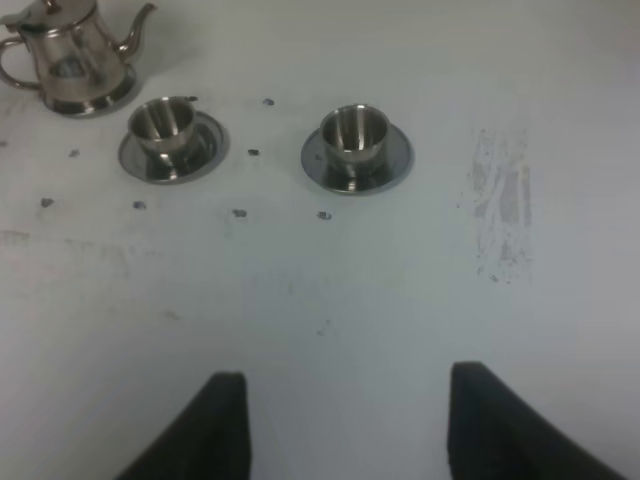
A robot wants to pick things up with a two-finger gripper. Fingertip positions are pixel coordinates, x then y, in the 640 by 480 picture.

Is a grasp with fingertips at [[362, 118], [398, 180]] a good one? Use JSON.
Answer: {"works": true}

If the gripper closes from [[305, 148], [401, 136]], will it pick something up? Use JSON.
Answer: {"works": true}

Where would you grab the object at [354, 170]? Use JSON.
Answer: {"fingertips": [[304, 160], [407, 149]]}

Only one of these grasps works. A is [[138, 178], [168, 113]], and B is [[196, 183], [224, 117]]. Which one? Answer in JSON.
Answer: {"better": "A", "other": "slips"}

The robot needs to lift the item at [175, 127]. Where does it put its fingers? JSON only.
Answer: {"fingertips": [[119, 154], [218, 133]]}

